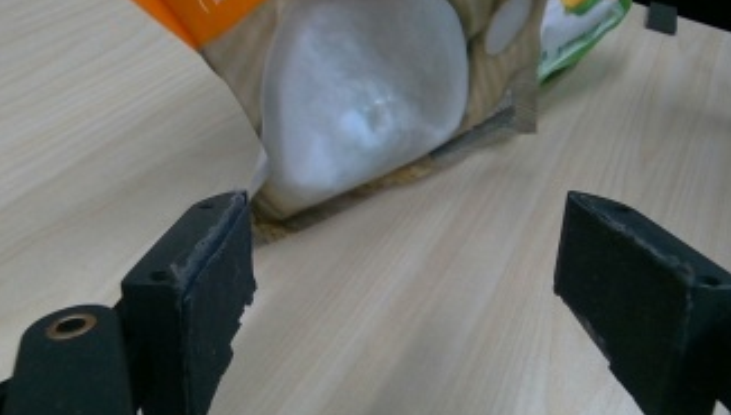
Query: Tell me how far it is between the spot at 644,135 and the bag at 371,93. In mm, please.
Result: approximately 176 millimetres
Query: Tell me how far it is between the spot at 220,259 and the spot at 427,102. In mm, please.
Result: approximately 129 millimetres
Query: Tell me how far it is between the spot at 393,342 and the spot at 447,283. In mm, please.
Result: approximately 34 millimetres
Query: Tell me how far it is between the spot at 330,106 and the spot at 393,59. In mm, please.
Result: approximately 29 millimetres
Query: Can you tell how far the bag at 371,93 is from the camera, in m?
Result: approximately 0.175 metres
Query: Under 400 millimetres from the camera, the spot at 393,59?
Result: yes
